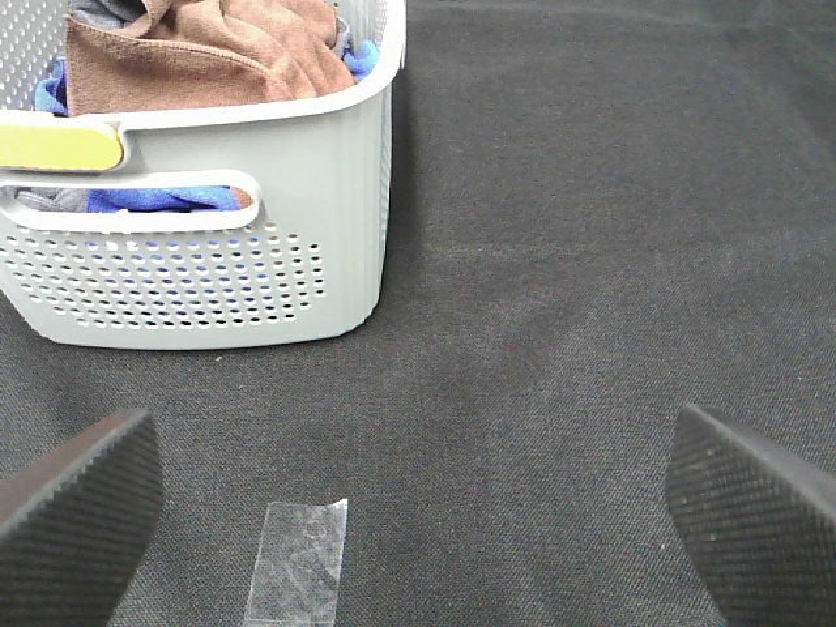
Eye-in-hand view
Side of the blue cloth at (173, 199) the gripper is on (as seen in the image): right
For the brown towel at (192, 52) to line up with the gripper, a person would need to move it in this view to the right.
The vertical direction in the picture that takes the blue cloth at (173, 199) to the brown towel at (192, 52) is up.
